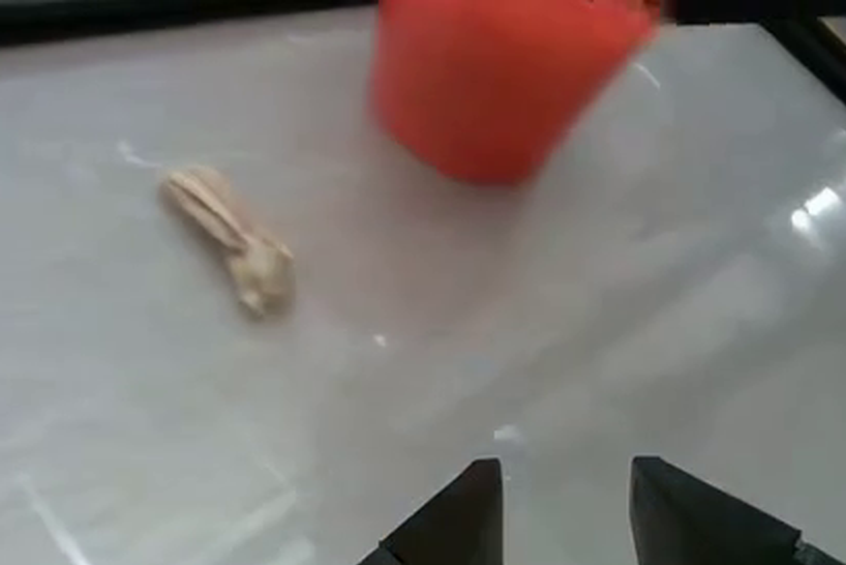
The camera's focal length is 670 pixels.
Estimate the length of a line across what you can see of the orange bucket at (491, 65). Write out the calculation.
Actual size ≈ 12.5 cm
Edges: (371, 92), (598, 92)
Size in pixels = 598 - 371 = 227 px
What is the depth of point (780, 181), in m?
0.556
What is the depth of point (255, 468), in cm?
25.4
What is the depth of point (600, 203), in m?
0.434
